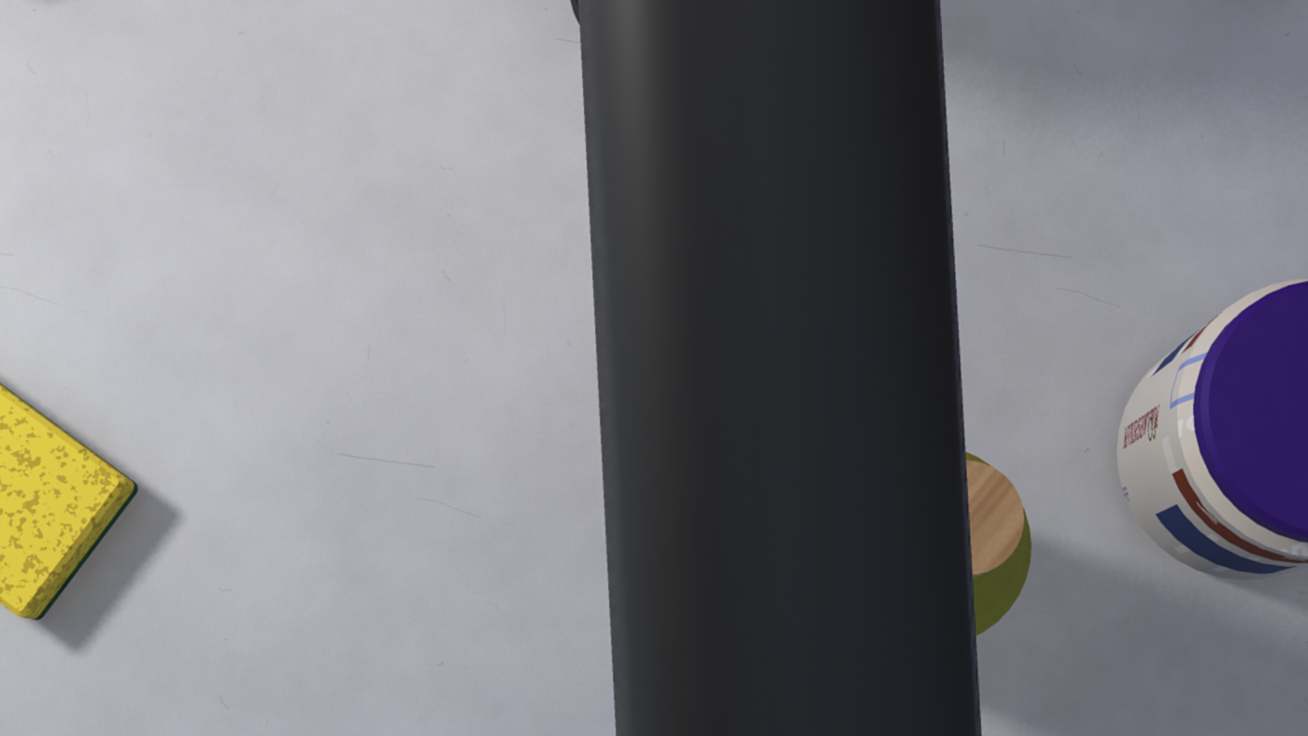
If I'm looking through this camera, how far away is pixel <1304, 332>? approx. 78 centimetres
If I'm looking through this camera, how far away is pixel <1065, 574>? approx. 90 centimetres
If I'm looking through this camera, how far away is pixel <327, 70>? approx. 93 centimetres
If I'm looking through this camera, how far away is pixel <570, 734>? approx. 89 centimetres
If I'm looking through this camera, how far away is pixel <286, 558>? approx. 90 centimetres
If I'm looking through this camera, how far away is pixel <888, 85>? approx. 29 centimetres
Give the depth of pixel <1292, 104> relative to the camera. approx. 93 centimetres
